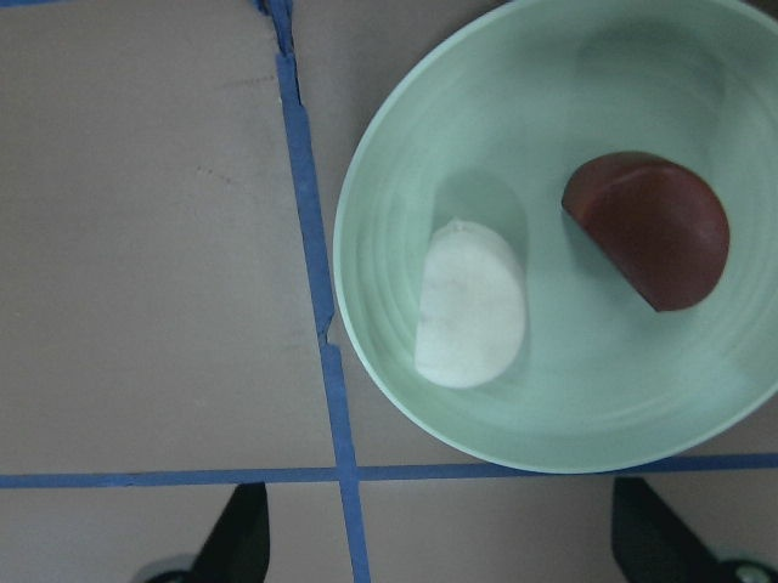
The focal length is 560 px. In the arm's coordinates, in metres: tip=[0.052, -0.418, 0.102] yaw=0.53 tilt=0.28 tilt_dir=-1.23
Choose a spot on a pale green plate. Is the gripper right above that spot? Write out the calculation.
Pale green plate: pixel (547, 85)
Where the gripper would land: (433, 375)
Gap right in the image: about 0.041 m
Gap up in the image: about 0.106 m
Image right, in the arm's axes = (cos(yaw), sin(yaw)) = (cos(0.53), sin(0.53)) = (0.863, 0.506)
Image up, in the arm's axes = (-sin(yaw), cos(yaw)) = (-0.506, 0.863)
Move = gap right * image right + gap up * image up = 0.041 * (0.863, 0.506) + 0.106 * (-0.506, 0.863) = (-0.018, 0.112) m
New position = tip + move = (0.052, -0.418) + (-0.018, 0.112) = (0.034, -0.306) m
Distance to move = sqrt((-0.018)^2 + 0.112^2) = 0.113 m
Lined up (within 0.02 m)? 0.113 >= 0.02, so no
